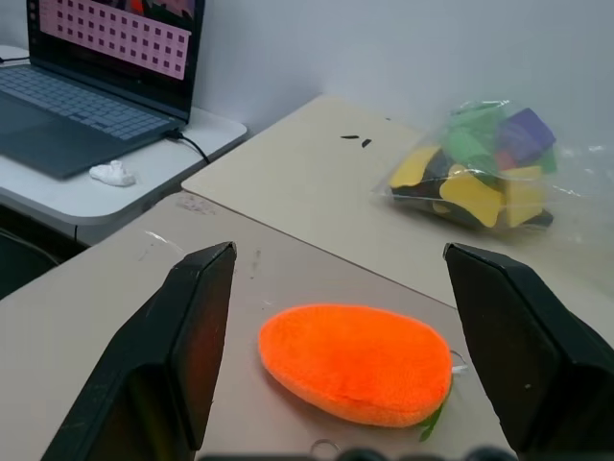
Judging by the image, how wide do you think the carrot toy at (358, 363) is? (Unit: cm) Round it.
6 cm
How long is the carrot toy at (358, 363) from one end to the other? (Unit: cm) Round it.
10 cm
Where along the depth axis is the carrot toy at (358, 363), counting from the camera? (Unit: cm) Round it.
18 cm
